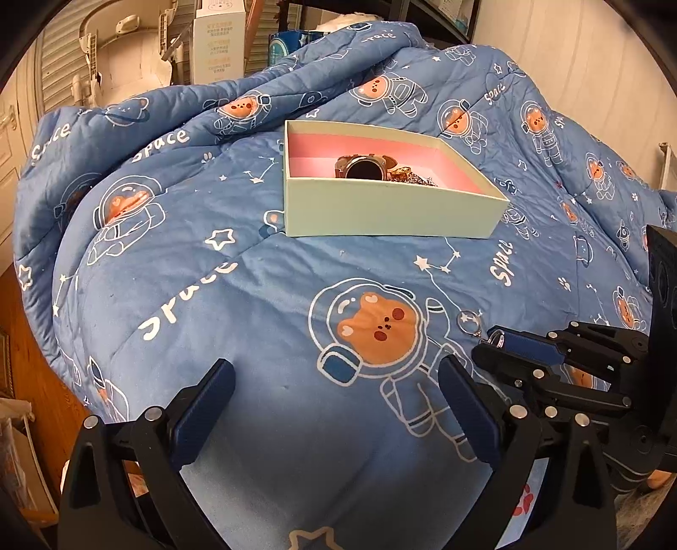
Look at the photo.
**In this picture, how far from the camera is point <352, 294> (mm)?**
159 millimetres or so.

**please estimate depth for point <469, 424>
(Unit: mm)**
Depth: 77 millimetres.

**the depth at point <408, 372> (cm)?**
The depth is 13.0 centimetres.

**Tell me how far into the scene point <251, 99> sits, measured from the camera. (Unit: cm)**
Around 26.7 centimetres.

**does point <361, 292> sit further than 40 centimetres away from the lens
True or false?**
False.

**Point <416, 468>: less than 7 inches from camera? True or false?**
True.

